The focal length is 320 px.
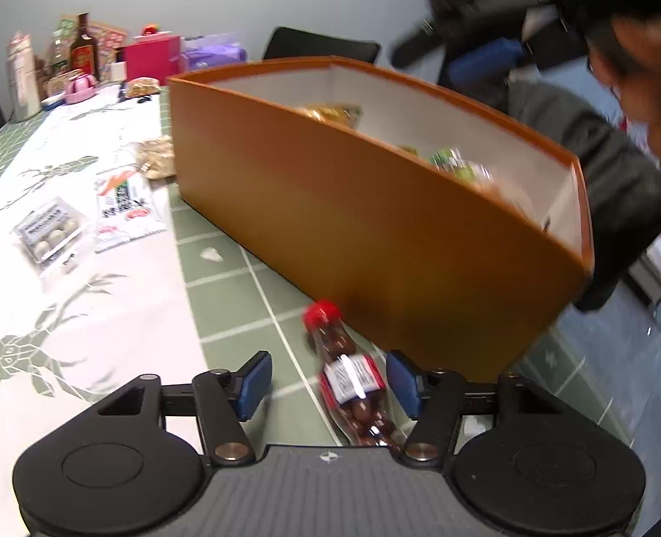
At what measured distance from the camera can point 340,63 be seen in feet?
1.075

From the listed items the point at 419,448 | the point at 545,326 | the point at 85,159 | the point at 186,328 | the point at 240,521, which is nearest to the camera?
the point at 240,521

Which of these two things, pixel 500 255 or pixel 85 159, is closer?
pixel 500 255

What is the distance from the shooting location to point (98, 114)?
449mm

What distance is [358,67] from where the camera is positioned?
1.045 feet

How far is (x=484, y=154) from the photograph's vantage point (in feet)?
0.936

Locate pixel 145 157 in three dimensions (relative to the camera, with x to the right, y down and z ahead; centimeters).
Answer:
(-18.5, -11.3, 27.3)

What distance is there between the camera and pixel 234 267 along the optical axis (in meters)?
0.221

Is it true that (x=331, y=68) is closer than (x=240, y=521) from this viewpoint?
No

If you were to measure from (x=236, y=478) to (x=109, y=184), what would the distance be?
31.8cm

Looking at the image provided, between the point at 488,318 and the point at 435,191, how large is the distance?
6.1 centimetres

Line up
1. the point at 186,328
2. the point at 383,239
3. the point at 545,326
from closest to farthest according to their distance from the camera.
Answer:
the point at 545,326
the point at 383,239
the point at 186,328

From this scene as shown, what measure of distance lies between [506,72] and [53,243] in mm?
366

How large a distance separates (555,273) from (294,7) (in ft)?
3.812

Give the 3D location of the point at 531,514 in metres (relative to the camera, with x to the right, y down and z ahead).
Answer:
(0.034, 0.041, 0.034)

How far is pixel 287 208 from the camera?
0.186 m

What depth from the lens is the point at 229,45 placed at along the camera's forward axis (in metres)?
0.637

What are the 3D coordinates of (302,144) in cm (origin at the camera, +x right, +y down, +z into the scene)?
(-1.4, -6.3, 15.5)

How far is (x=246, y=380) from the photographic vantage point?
0.102 meters

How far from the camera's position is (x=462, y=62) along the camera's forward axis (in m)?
0.173

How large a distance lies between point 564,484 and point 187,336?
0.188 m

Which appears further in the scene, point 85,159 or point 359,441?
point 85,159

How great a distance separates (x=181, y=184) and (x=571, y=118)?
0.702m
